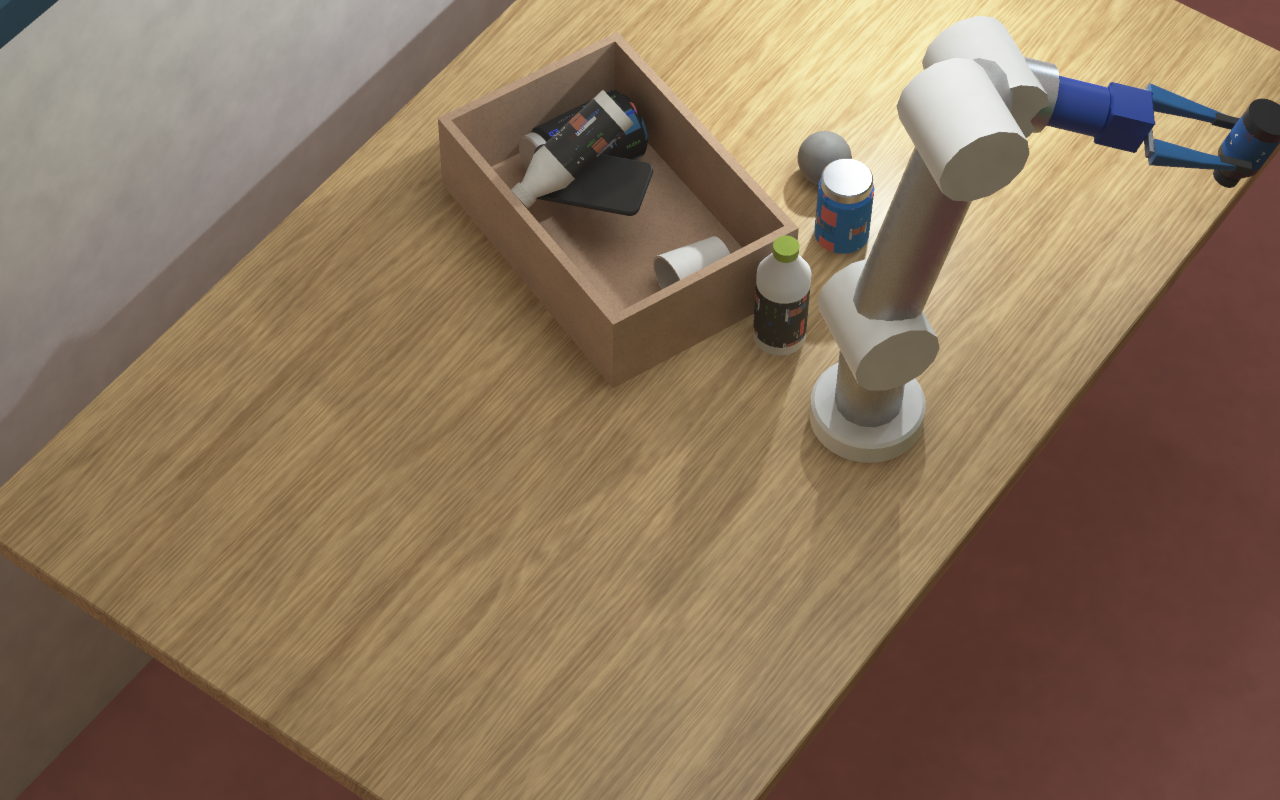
[INFO] lens-to-bottle located at [1251, 140] distance: 3.09 m.
[INFO] the jar located at [844, 206] distance to camera: 3.35 m.
[INFO] the ball located at [821, 153] z distance from camera: 3.44 m.
